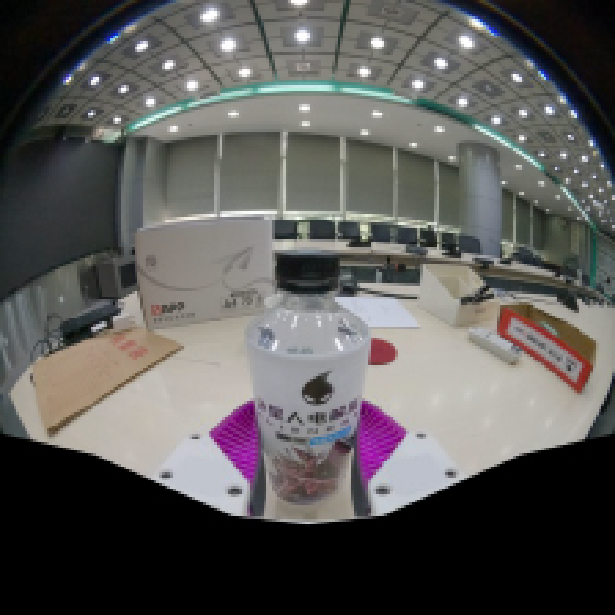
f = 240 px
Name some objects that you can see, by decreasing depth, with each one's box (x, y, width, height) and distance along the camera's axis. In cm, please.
black office chair: [442, 233, 17, 17], 571.0 cm
black office chair: [420, 228, 17, 19], 540.5 cm
black office chair: [398, 228, 19, 19], 528.3 cm
black office chair: [338, 220, 22, 19], 497.9 cm
black office chair: [371, 222, 24, 20], 496.6 cm
black office chair: [308, 220, 27, 19], 472.6 cm
black office chair: [275, 220, 24, 19], 463.9 cm
black office chair: [459, 236, 21, 19], 304.3 cm
white paper sheet: [335, 297, 85, 32], 58.7 cm
white cardboard box: [420, 264, 80, 63], 52.6 cm
black desk microphone: [461, 283, 33, 22], 47.6 cm
white cardboard box: [135, 220, 140, 109], 46.8 cm
red round pad: [368, 338, 30, 27], 41.0 cm
white remote control: [469, 327, 53, 38], 35.3 cm

